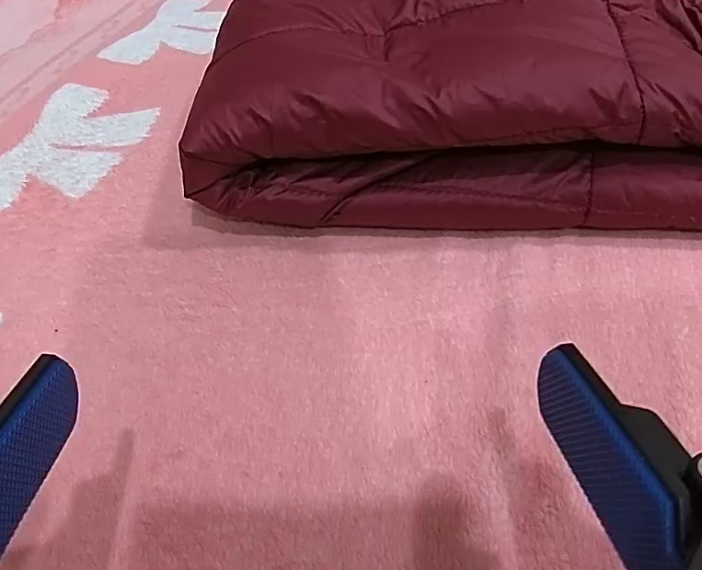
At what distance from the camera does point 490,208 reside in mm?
193

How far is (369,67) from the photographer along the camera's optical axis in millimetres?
183

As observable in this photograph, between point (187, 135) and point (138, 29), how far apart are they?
0.246 m

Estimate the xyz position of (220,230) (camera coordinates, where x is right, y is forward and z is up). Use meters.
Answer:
(-0.051, 0.218, 0.021)

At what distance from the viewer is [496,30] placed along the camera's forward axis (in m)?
0.183

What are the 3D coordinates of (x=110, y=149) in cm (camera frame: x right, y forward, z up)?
(-12.1, 26.3, 6.6)

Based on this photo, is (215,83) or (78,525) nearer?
(78,525)

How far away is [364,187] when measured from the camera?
19.9cm

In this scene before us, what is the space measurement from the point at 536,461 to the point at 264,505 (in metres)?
0.073

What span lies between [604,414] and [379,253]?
121 millimetres

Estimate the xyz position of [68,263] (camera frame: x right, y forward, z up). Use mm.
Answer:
(-113, 209, 6)

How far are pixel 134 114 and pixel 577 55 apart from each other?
0.230 metres

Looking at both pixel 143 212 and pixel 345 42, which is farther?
pixel 143 212

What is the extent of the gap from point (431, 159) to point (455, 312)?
55mm

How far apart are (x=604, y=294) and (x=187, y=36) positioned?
1.058 ft

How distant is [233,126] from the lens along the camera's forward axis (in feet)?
0.600

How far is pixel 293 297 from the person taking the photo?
0.193 meters

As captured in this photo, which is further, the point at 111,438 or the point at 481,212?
the point at 481,212

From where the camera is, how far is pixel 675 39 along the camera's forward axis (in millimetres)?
181

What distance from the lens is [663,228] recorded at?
192 mm

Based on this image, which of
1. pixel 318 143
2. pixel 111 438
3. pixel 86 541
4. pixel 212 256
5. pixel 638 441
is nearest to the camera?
pixel 638 441

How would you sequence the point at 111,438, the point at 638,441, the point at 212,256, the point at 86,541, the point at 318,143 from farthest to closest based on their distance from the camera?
the point at 212,256 > the point at 318,143 > the point at 111,438 > the point at 86,541 > the point at 638,441

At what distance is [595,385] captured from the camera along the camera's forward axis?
0.324 feet
